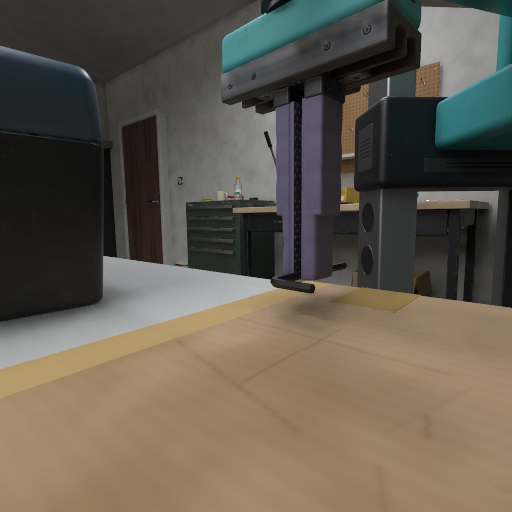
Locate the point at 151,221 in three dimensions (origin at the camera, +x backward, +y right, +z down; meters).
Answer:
(-4.168, -1.280, -0.423)

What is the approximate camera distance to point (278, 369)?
0.143 metres

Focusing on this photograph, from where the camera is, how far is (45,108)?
22.9 centimetres

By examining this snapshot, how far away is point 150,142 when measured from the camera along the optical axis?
401.4 centimetres

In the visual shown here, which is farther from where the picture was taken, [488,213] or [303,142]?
[488,213]

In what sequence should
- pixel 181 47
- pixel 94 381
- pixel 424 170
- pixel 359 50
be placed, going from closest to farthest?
pixel 94 381
pixel 359 50
pixel 424 170
pixel 181 47

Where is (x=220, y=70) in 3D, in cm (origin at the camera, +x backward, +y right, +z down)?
(-331.9, -34.6, -181.0)

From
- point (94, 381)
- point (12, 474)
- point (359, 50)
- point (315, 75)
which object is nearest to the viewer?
point (12, 474)

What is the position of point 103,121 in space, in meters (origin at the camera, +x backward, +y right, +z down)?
(-4.759, -2.133, -1.881)

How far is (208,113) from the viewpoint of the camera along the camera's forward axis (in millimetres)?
3487

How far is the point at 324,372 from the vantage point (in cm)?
14.0

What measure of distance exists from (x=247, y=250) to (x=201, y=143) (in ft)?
5.427

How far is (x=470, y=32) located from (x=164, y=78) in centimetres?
306.9

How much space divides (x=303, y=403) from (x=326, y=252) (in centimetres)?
13.4

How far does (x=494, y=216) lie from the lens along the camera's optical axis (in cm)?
201.7

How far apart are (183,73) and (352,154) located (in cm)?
230.0

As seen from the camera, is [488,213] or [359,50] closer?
[359,50]

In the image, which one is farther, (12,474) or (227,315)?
(227,315)

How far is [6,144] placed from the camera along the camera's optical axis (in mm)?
215

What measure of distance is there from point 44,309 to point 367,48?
26.3cm

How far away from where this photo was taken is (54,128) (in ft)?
0.763

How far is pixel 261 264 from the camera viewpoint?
297.9cm

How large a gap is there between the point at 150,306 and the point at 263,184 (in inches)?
115.88
